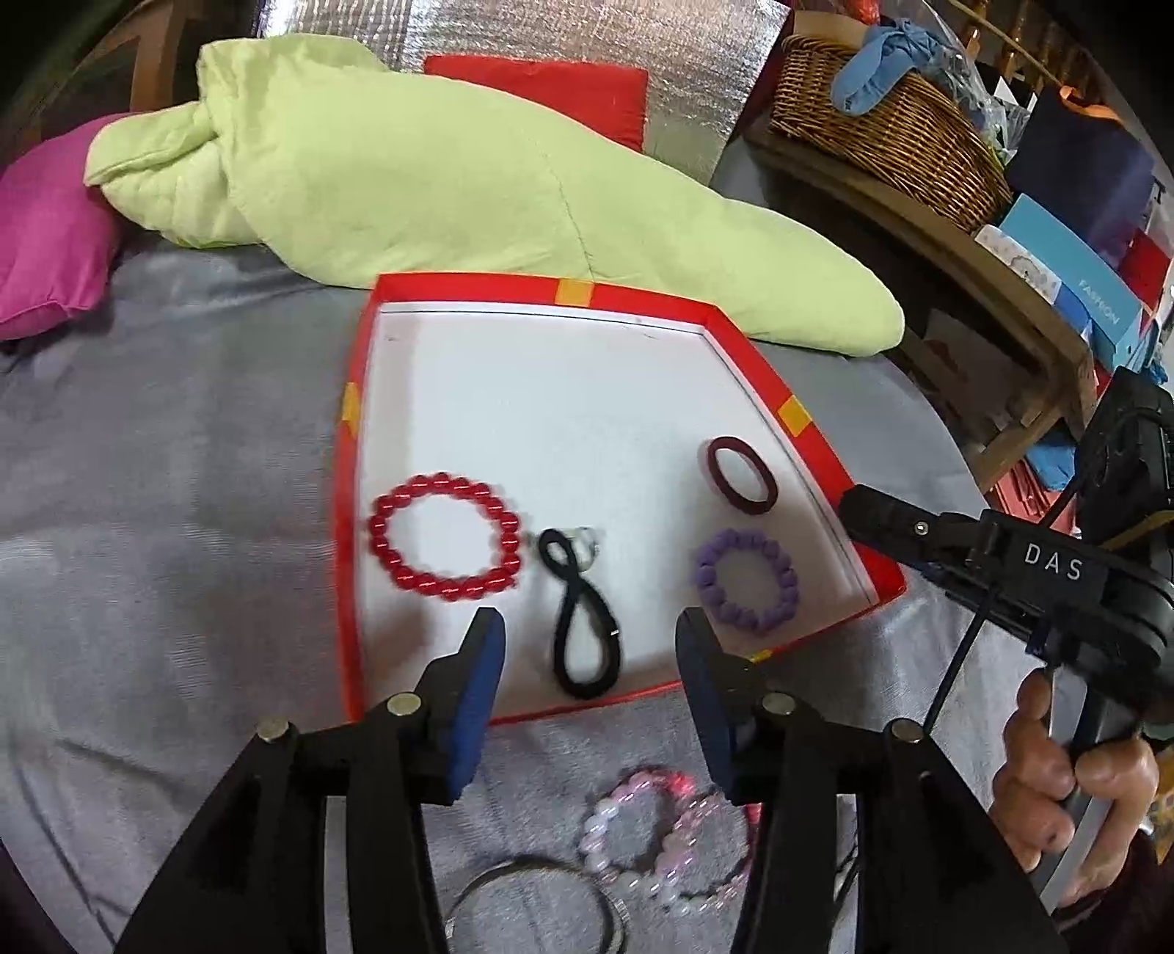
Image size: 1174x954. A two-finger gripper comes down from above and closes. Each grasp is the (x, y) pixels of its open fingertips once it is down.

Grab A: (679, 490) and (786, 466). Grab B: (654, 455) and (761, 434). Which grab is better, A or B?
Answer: A

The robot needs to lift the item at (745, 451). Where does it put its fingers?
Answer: [[690, 438], [787, 517]]

